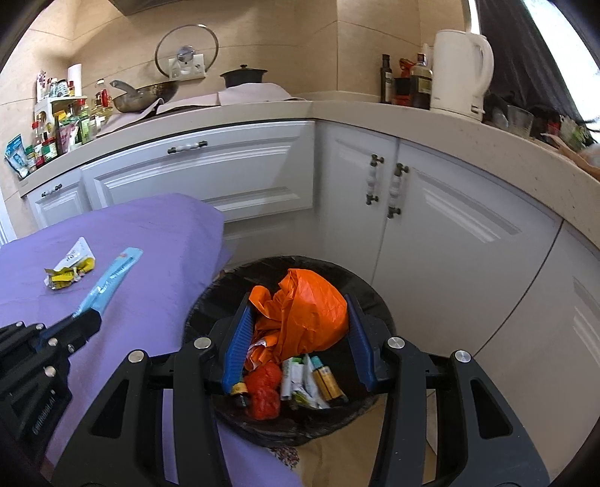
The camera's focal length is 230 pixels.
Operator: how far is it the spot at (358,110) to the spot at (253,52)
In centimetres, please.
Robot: 91.1cm.
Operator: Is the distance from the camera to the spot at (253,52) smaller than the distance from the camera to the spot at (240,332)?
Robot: No.
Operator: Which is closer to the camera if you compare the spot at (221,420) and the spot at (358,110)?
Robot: The spot at (221,420).
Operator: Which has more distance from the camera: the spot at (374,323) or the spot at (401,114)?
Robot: The spot at (401,114).
